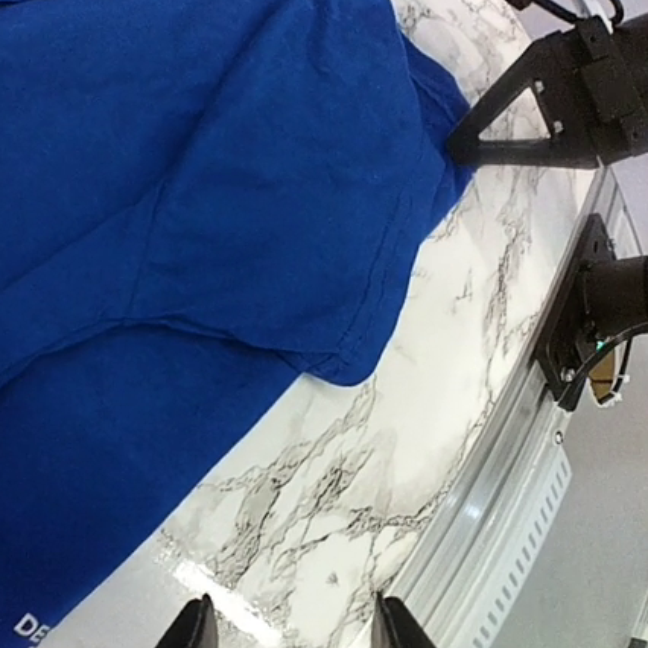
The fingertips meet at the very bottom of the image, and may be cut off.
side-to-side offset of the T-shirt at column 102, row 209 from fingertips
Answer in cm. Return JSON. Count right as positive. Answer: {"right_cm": -6.4}
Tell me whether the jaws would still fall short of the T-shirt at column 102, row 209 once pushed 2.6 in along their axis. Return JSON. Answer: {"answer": true}
